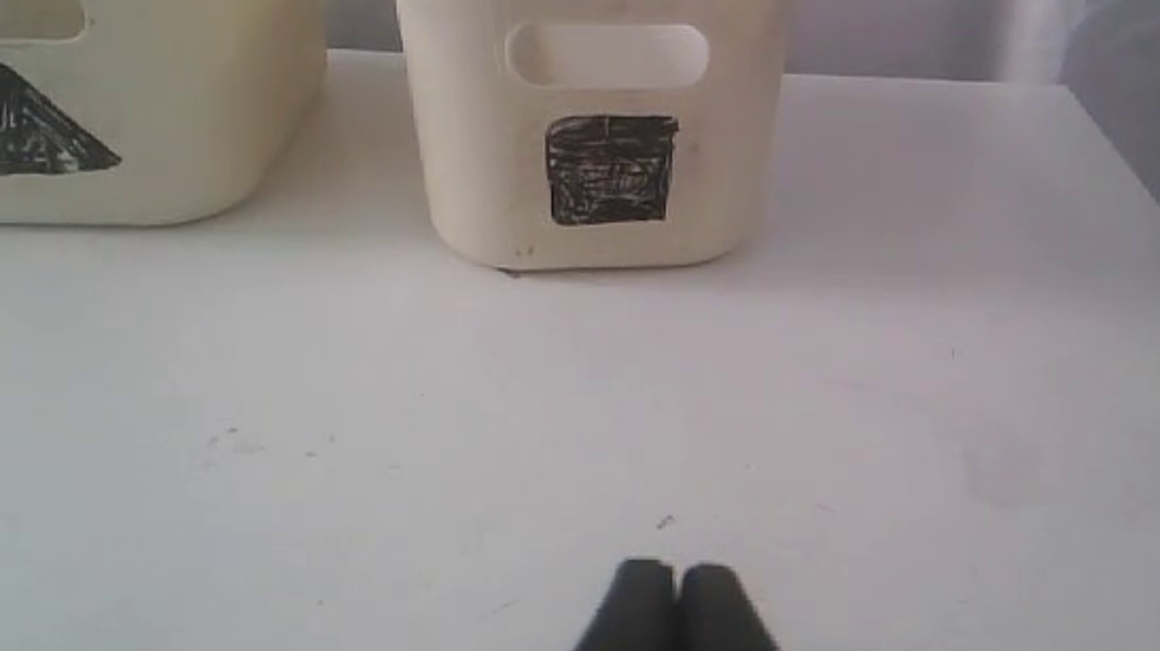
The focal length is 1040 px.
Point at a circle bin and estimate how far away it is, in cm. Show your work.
Pixel: (601, 168)
Edges: (410, 65), (774, 116)
Size in the image = sqrt((774 - 410)^2 + (116 - 65)^2) = 368 px
True size: about 15.1 cm
Depth = focal length * true size / size in the image = 1040 * 15.1 / 368 = 42.7 cm
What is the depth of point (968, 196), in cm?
58.8
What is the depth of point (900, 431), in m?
0.414
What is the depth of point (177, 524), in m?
0.361
